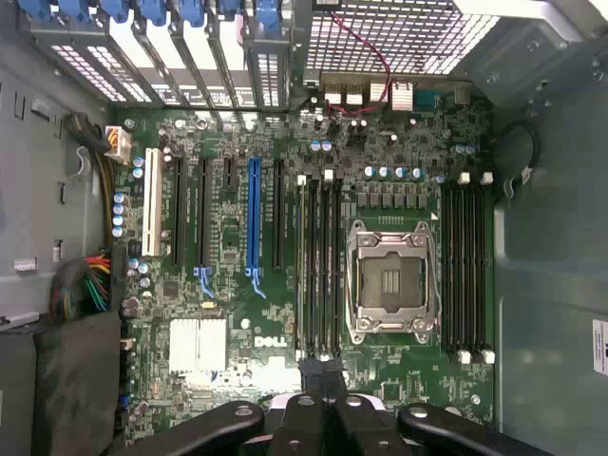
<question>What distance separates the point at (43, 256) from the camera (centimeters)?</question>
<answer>23.3cm</answer>
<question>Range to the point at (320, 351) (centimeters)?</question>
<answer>30.9cm</answer>
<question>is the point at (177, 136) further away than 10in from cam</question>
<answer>yes</answer>
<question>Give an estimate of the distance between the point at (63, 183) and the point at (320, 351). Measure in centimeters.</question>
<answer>22.8cm</answer>
